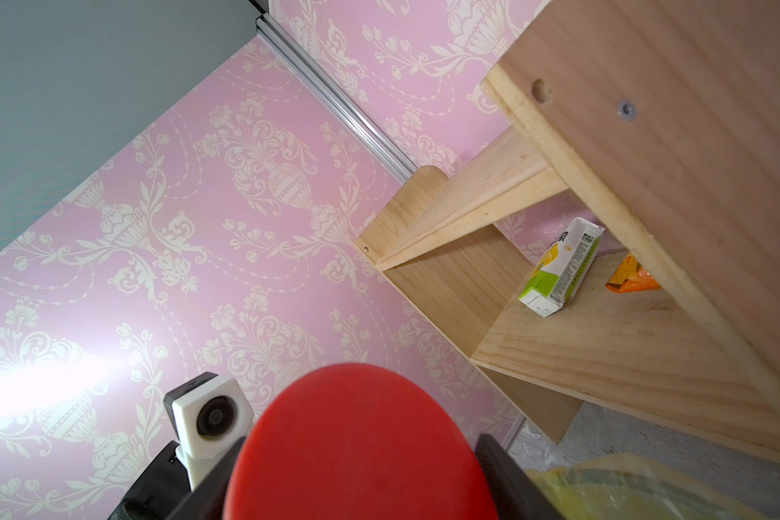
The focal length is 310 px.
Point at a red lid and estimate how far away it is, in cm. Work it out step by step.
Pixel: (358, 477)
Endpoints: (237, 462), (477, 462)
Apparent size = 477 - 237 = 240 px
True size ~ 5.8 cm
Distance = focal length * true size / apparent size = 310 * 5.8 / 240 = 7.5 cm
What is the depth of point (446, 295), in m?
0.535
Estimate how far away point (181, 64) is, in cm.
65.9
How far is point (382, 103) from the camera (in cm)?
64.1
